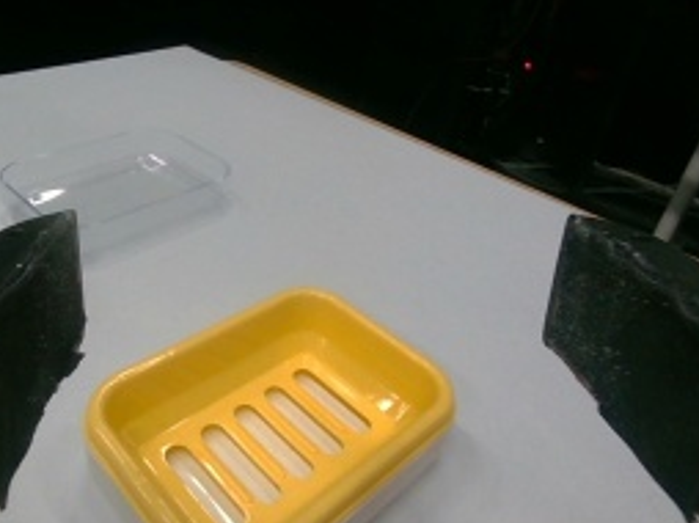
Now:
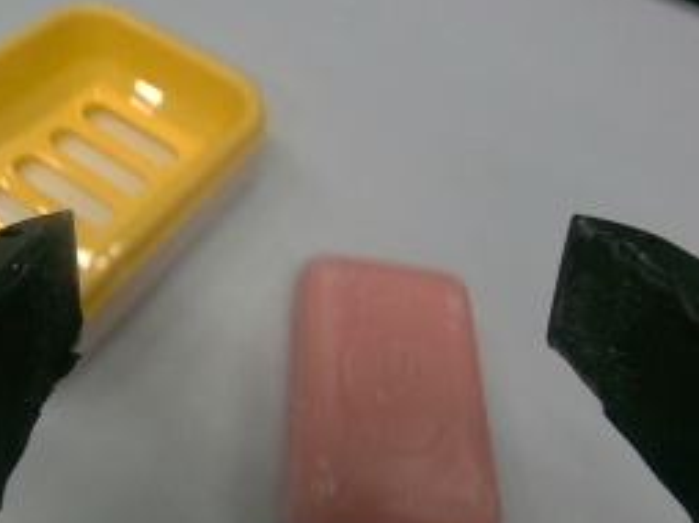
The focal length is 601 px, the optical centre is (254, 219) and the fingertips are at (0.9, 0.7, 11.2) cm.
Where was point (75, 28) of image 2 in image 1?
[298, 306]
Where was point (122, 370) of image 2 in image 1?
out of view
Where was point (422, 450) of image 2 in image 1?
out of view
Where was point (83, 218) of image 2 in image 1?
[286, 469]
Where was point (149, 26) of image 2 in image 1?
[358, 313]
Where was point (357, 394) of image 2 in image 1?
out of view
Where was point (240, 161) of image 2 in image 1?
[429, 442]
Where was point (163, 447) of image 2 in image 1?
out of view
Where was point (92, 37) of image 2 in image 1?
[308, 314]
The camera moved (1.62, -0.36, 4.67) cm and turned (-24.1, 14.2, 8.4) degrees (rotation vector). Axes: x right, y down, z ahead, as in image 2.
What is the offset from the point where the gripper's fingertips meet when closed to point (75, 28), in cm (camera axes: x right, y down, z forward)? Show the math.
Match in image 1: (298, 306)
Lens distortion: small
Without the rotation = (298, 306) rotated by (24.1, -14.2, -8.4) degrees = (139, 51)
Parallax in x = 139 - 75 = 64 px
Pixels from centre = 139 - 254 = -115 px
Depth = (focal length * move right - pixels from centre * move ahead) / parallax = (601 * 1.62 - (-115) * 4.67) / 64 = (973.62 - (-537.05)) / 64 = 1510.67 / 64 = 23.6 cm
Right of the camera = (x - centre x) * depth / focal length = (75 - 254) * 23.6 / 601 = -7.0 cm
Down from the camera = (y - centre y) * depth / focal length = (28 - 219) * 23.6 / 601 = -7.5 cm
From the fingertips = (right, down, depth) - fingertips = (-7.0, -7.5, 23.6) - (0.9, 0.7, 11.2) = (-7.9, -8.2, 12.4) cm
Is that point where the fingertips would close? no
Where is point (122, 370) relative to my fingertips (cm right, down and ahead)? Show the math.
Match in image 1: out of view, so can't triangulate
Depth by eye: about 18.4 cm
Right of the camera = (x - centre x) * depth / focal length = (122 - 254) * 18.4 / 601 = -4.0 cm
Down from the camera = (y - centre y) * depth / focal length = (370 - 219) * 18.4 / 601 = 4.6 cm
From the fingertips = (right, down, depth) - fingertips = (-4.0, 4.6, 18.4) - (0.9, 0.7, 11.2) = (-4.9, 3.9, 7.2) cm
Is that point where the fingertips would close? no
